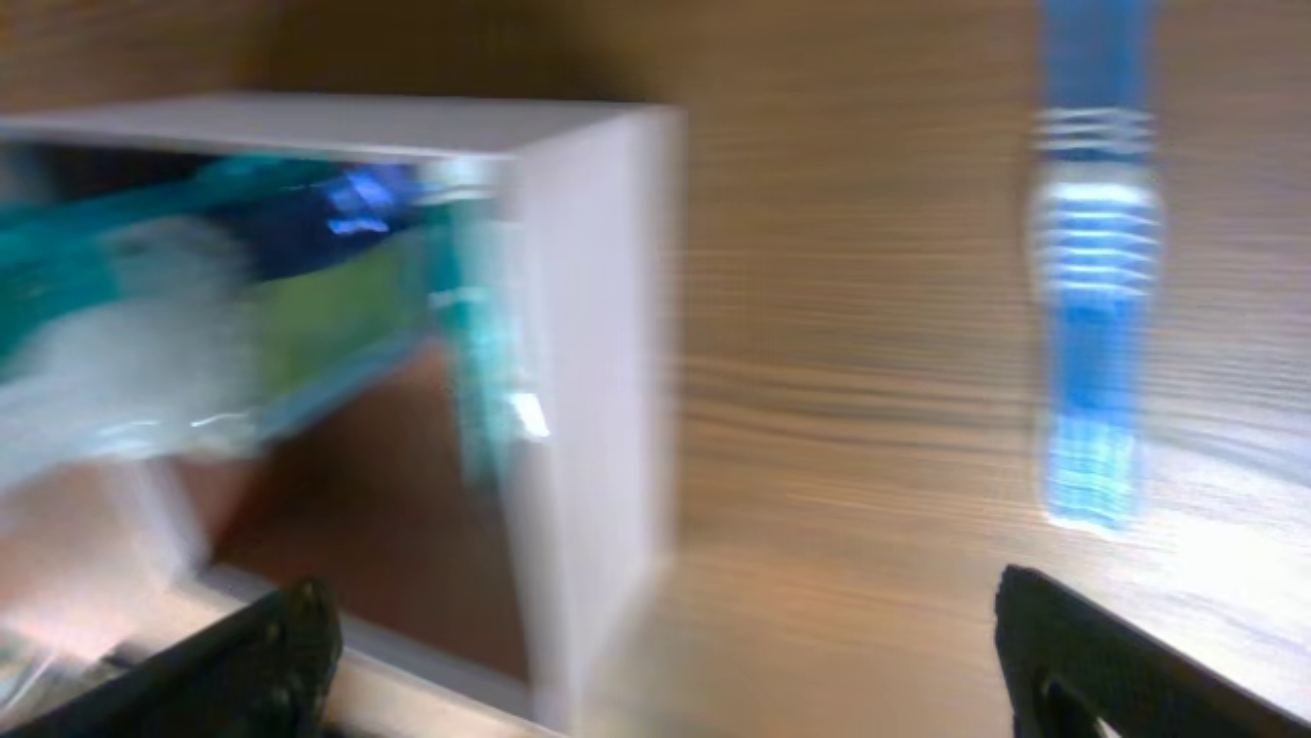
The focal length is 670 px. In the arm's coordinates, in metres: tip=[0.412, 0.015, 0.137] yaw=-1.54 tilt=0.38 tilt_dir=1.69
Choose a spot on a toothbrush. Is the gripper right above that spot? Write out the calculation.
Toothbrush: pixel (1094, 195)
Where the gripper would land: (820, 290)
Gap right in the image ≈ 0.068 m
Gap up in the image ≈ 0.037 m
Image right, in the arm's axes = (cos(yaw), sin(yaw)) = (cos(-1.54), sin(-1.54)) = (0.031, -1.000)
Image up, in the arm's axes = (-sin(yaw), cos(yaw)) = (1.000, 0.031)
Move = gap right * image right + gap up * image up = 0.068 * (0.031, -1.000) + 0.037 * (1.000, 0.031) = (0.039, -0.067) m
New position = tip + move = (0.412, 0.015) + (0.039, -0.067) = (0.451, -0.052) m
Distance to move = sqrt(0.039^2 + (-0.067)^2) = 0.078 m
Lined up (within 0.02 m)? 0.078 >= 0.02, so no
